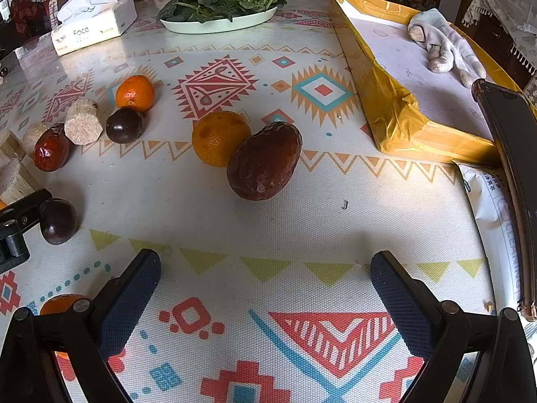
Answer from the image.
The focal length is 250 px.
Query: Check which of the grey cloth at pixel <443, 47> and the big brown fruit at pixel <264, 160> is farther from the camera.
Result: the grey cloth
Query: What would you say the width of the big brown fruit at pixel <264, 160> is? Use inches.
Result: ~1.1 inches
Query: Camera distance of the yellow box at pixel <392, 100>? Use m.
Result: ~0.130 metres
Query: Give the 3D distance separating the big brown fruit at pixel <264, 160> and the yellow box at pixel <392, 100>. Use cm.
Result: ~8.5 centimetres
